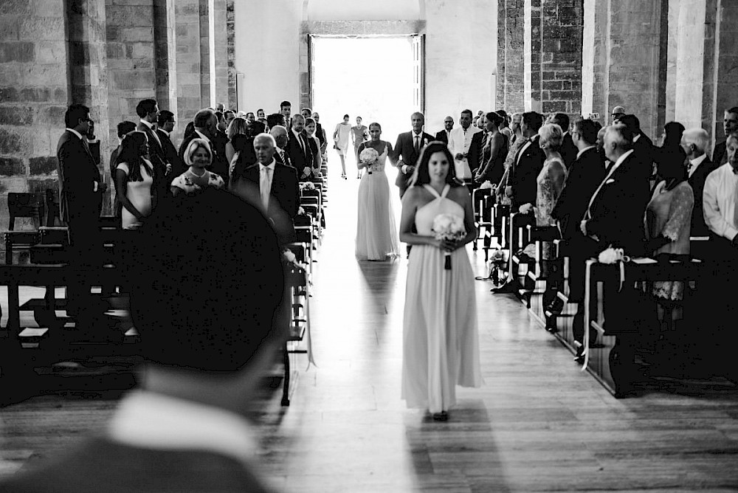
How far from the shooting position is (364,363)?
806cm

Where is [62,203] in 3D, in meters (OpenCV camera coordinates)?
(-3.13, -0.44, 9.70)

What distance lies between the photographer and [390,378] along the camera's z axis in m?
7.60

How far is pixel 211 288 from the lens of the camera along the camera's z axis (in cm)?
118

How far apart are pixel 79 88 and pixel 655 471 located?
9.69 meters

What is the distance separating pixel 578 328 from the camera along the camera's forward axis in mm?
8555

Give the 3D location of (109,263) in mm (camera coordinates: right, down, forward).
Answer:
(-2354, 151, 8625)

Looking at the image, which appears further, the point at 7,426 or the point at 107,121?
the point at 107,121

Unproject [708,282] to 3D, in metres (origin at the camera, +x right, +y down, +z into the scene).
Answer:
(2.70, 0.28, 7.57)

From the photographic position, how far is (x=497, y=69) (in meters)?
30.0

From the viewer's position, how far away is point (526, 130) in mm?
10734

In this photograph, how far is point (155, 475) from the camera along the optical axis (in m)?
1.02

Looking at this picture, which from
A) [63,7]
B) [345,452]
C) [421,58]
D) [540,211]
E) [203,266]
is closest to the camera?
[203,266]

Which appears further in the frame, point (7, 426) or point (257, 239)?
point (7, 426)

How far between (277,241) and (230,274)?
0.30ft

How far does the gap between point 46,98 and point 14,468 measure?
25.6 ft

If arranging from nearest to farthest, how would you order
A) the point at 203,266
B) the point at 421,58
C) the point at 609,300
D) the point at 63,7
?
1. the point at 203,266
2. the point at 609,300
3. the point at 63,7
4. the point at 421,58

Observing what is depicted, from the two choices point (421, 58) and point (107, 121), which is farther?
point (421, 58)

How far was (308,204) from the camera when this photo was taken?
44.0ft

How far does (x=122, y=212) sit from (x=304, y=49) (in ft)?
82.1

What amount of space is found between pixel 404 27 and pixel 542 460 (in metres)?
29.6

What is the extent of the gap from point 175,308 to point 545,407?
590cm

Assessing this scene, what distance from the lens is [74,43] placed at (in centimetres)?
1268
